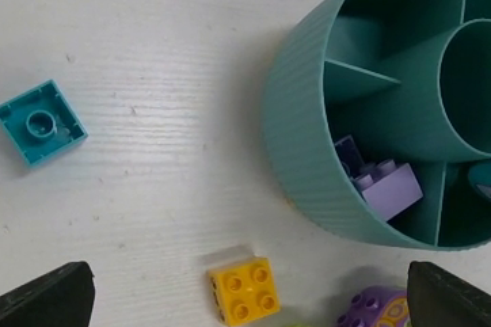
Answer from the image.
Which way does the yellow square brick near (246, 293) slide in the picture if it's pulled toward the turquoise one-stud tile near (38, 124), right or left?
left
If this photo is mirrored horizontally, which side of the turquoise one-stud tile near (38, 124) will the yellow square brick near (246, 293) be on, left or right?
left
